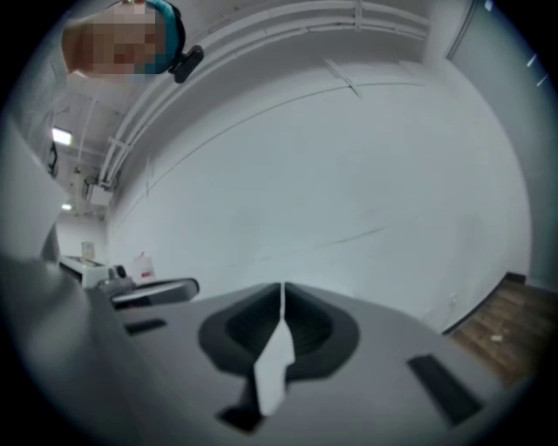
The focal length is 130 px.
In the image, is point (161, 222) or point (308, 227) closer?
point (308, 227)

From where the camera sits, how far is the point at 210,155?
90.7 centimetres

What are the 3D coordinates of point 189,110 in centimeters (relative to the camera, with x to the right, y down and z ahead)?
(-110.8, -130.4, 110.3)

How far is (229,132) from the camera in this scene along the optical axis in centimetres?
87.5

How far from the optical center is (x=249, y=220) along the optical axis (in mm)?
792

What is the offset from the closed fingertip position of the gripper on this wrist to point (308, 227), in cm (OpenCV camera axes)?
(14.8, -0.5, 59.6)

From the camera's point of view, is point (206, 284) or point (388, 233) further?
point (206, 284)

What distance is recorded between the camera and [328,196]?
2.242ft

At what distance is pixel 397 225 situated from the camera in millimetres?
574

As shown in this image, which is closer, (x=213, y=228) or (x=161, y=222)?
(x=213, y=228)

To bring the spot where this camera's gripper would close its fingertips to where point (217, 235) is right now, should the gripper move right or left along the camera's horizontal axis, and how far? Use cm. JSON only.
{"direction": "left", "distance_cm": 44.0}

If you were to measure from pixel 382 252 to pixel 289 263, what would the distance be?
51.6 cm

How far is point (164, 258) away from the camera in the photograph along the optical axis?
1.020 meters

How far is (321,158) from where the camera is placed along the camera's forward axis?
0.701 meters

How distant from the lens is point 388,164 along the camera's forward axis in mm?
596

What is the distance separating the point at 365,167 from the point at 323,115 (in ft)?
1.447

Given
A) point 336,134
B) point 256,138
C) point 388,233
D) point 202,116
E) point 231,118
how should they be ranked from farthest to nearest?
point 202,116
point 231,118
point 256,138
point 336,134
point 388,233

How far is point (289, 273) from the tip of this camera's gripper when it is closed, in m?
0.664

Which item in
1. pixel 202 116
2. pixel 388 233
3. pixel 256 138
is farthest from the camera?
pixel 202 116

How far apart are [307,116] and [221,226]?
0.934 m

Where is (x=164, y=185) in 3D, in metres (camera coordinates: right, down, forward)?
(-1.211, -0.339, 1.063)

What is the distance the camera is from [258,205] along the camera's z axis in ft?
2.562

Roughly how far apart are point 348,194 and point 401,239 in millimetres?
388

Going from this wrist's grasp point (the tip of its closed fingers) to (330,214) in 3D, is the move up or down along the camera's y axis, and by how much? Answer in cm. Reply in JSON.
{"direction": "up", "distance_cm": 7.5}

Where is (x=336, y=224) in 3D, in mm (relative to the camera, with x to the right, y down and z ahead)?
(285, 29, 666)

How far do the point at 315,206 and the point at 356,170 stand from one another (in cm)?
31.2

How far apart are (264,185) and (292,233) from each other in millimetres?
332
